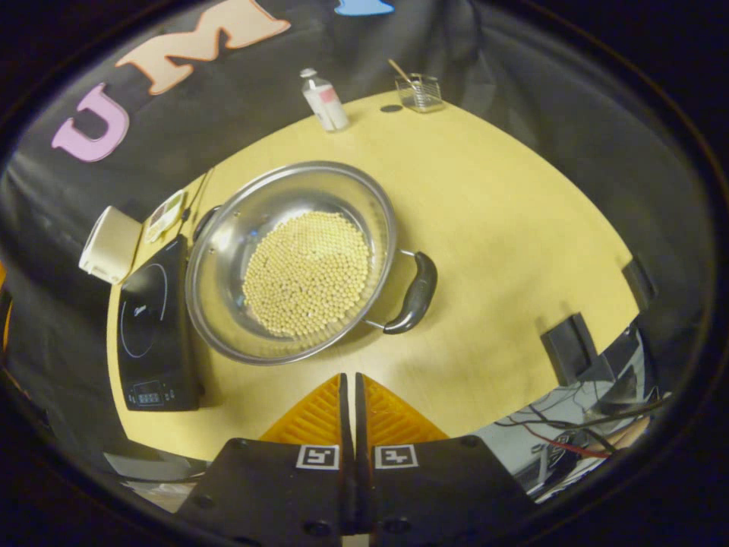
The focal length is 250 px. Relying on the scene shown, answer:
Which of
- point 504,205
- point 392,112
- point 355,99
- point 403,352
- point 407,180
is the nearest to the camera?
point 403,352

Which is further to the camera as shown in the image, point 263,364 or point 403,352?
point 403,352

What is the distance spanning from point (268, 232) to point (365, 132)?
0.983ft

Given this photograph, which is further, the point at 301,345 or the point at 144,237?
the point at 144,237

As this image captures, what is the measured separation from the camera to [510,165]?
0.980 ft

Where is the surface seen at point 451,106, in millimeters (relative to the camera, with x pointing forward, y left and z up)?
(403, -206, 428)

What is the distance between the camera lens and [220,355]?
27.6 cm

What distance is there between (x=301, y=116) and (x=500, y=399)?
2.486 ft

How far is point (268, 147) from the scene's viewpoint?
48.8cm

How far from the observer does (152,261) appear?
0.341m

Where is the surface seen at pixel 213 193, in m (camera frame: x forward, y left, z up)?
(0.466, 0.351, 0.219)

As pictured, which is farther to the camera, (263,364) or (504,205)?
(504,205)

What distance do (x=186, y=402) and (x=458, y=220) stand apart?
1.403 ft

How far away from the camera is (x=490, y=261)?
25.1 centimetres

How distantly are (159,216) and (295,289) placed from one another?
565 millimetres

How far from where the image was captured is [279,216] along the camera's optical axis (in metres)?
0.338

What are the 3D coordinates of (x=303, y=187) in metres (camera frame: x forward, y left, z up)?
(0.307, 0.082, 0.135)

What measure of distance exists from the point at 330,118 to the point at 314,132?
0.089m

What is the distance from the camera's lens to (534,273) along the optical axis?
0.231 m

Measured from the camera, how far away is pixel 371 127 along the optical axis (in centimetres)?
41.8

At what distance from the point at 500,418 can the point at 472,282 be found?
17.0cm

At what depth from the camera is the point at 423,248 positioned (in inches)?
10.95

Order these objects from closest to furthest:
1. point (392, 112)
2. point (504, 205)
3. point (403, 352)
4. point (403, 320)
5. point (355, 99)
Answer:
point (403, 320), point (403, 352), point (504, 205), point (392, 112), point (355, 99)
